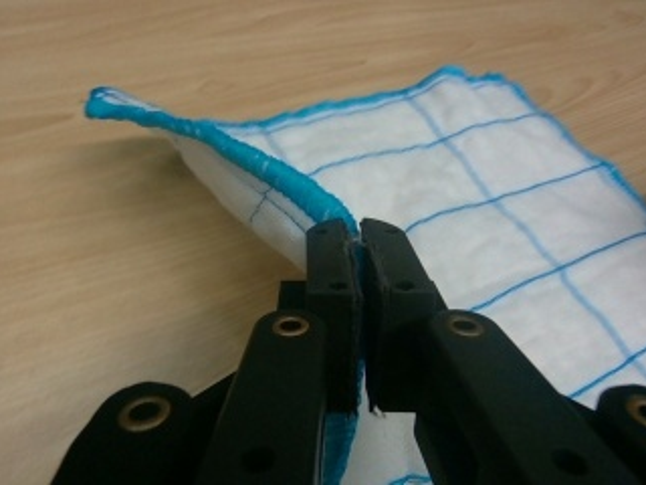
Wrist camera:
[INFO] the spot at 61,320 depth from viewpoint: 5.9 inches.
[INFO] range to the spot at 29,37: 9.3 inches.
[INFO] depth reading for the cloth seen at 511,203: 9.1 inches.
[INFO] camera-to-spot at 301,57 distance: 10.7 inches.
[INFO] the spot at 632,59 compared to the spot at 451,289, nearer: The spot at 451,289.
[INFO] the spot at 336,384 camera range: 3.2 inches.
[INFO] range to the spot at 263,140: 8.7 inches.
